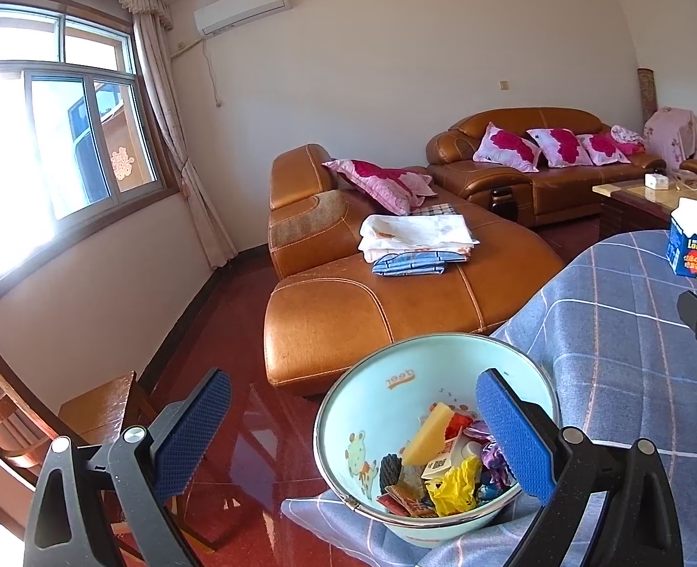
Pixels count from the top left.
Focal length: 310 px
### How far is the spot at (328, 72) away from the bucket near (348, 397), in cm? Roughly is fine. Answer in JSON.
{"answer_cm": 260}

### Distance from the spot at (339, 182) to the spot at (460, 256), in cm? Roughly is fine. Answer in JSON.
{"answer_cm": 81}

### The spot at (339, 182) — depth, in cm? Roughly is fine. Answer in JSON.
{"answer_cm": 146}

